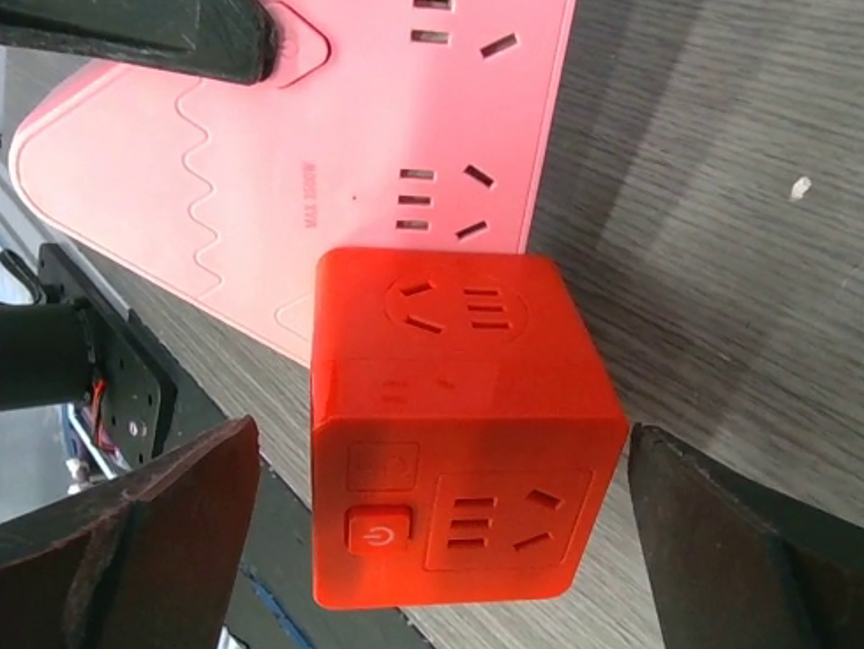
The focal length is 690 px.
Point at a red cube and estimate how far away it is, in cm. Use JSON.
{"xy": [457, 431], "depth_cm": 12.0}
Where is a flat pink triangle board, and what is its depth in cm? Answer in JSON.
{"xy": [360, 111], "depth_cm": 14.1}
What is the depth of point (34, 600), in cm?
7.3
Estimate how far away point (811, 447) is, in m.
0.158
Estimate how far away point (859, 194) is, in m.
0.147
